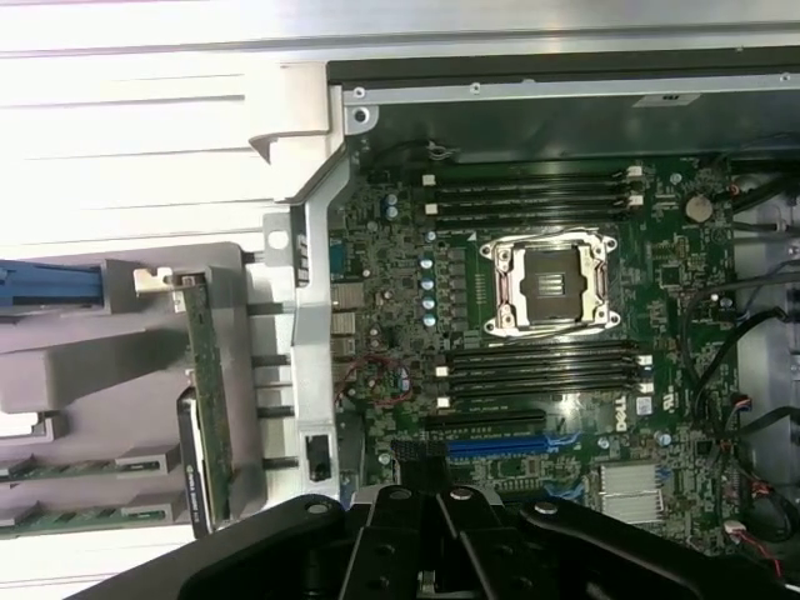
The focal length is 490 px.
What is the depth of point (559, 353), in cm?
36.4
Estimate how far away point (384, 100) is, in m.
0.21
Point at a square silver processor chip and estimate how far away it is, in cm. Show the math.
Position in the image: (551, 275)
Endpoints: (496, 287), (608, 281)
Size in the image = √((608 - 496)² + (287 - 281)²) = 112 px
Real size ≈ 8.4 cm
Distance = focal length × real size / size in the image = 490 × 8.4 / 112 = 36.8 cm
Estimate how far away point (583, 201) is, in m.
0.36
